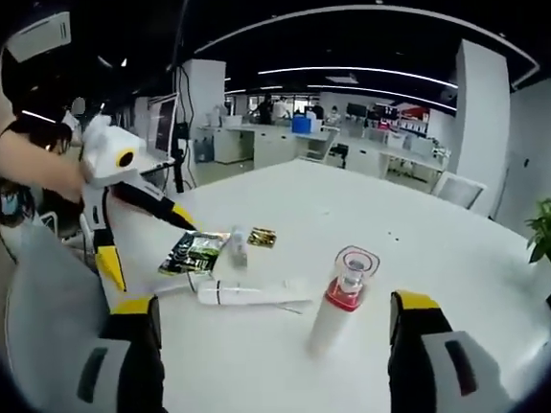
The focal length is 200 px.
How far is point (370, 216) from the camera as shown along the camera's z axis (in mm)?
602

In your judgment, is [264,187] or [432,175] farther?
[432,175]

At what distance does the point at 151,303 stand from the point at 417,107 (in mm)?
6528

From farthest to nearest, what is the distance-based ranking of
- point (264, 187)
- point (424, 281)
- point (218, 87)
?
point (218, 87), point (264, 187), point (424, 281)

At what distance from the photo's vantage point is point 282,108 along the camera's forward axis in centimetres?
446.4

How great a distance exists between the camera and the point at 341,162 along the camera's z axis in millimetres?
3125

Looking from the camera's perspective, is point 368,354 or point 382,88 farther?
point 382,88

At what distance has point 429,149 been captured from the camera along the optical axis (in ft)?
7.41

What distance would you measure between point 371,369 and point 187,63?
520.6cm

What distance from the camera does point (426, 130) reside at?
4292 millimetres

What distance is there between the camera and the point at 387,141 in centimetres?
250.4

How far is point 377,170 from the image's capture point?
2.14 meters

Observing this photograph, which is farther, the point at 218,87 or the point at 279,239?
the point at 218,87

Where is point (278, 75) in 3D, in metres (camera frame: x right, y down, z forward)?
(0.086, -3.788, 4.946)

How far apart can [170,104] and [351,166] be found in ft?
7.00

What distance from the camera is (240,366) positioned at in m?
0.20

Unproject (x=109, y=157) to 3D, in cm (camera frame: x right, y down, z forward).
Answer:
(-18.7, -5.6, 16.6)

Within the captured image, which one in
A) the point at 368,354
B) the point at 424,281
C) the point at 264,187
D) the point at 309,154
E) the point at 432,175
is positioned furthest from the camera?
the point at 432,175

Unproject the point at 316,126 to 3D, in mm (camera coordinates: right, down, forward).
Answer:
(675, -1305, 3090)

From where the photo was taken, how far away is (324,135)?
109.72 inches

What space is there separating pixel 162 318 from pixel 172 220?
165mm

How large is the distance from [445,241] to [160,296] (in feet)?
2.48

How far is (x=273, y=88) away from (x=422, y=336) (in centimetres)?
627.8
